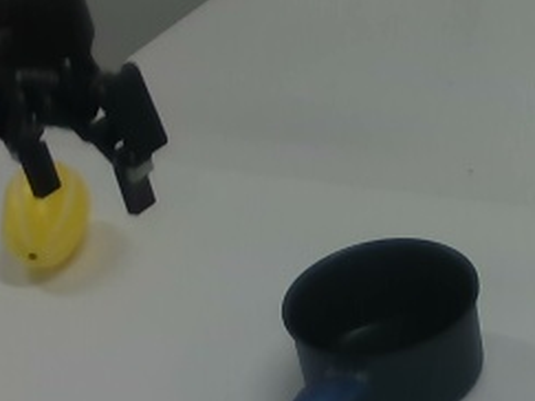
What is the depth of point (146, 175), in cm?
88.4
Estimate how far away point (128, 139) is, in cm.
84.9
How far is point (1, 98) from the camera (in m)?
0.919
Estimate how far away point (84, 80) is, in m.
0.849
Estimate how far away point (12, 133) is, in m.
0.911
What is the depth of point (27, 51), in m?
0.828
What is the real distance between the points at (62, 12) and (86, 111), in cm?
6.7
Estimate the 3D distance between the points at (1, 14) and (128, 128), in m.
0.102
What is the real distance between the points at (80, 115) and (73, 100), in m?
0.011
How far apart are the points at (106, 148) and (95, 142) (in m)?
0.008
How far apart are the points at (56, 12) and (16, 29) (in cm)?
2.6
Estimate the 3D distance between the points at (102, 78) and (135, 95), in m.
0.026
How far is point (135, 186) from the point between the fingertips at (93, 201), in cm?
5.9
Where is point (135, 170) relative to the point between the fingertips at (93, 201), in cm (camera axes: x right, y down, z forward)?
3.9, -1.8, -4.9
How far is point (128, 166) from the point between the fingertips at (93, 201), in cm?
6.7
